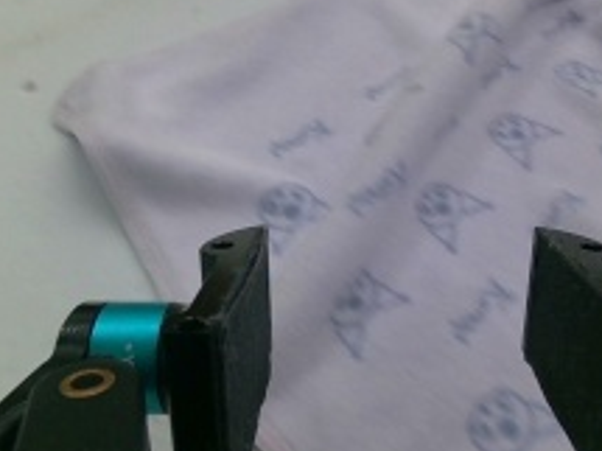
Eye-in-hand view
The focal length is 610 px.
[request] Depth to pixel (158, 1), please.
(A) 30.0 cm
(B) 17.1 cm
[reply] (A) 30.0 cm
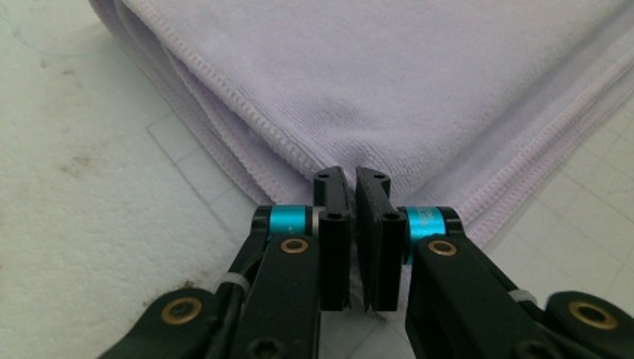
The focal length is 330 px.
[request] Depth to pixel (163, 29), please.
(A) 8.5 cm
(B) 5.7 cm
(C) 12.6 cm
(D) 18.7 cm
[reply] (C) 12.6 cm
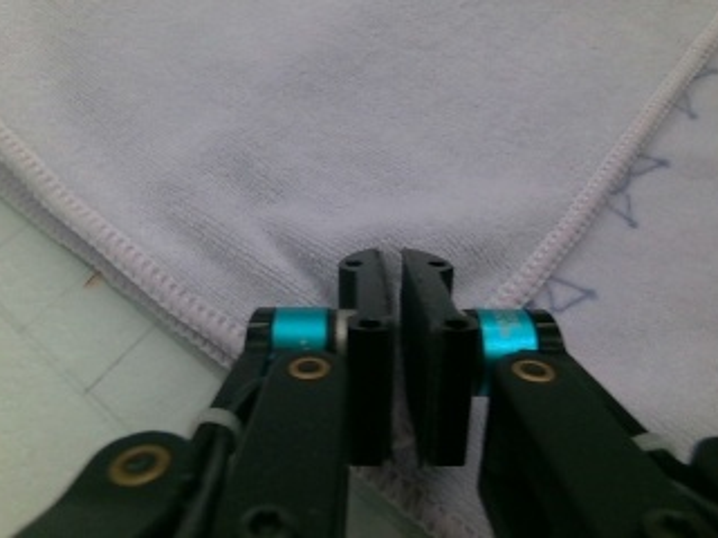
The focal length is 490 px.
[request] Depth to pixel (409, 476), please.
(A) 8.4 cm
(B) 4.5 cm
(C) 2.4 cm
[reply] (A) 8.4 cm
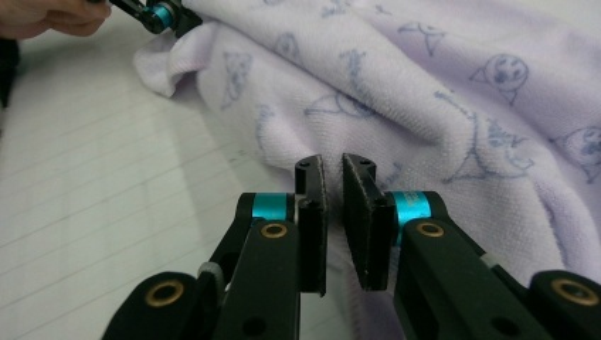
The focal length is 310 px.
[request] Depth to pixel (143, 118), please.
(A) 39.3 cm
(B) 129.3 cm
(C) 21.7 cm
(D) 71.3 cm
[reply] (C) 21.7 cm
